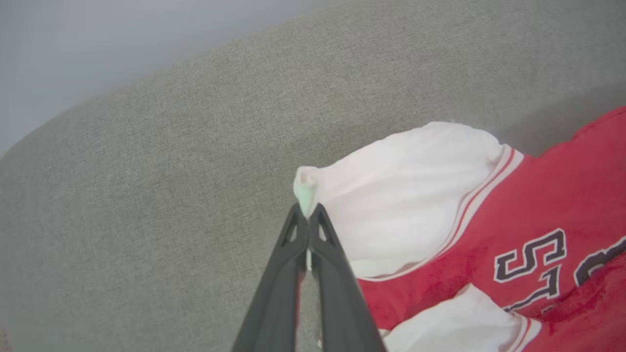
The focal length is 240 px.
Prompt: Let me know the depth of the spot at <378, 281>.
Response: 7.5in.

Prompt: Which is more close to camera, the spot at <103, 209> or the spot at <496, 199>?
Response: The spot at <496, 199>.

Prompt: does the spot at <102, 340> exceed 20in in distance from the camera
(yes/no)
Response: No.

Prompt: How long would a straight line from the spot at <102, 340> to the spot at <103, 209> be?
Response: 4.8in.

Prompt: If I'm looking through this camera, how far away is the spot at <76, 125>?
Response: 9.8in.

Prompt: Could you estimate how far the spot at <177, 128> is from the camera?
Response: 9.4in.

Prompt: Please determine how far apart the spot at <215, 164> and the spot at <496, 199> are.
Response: 9.8in.

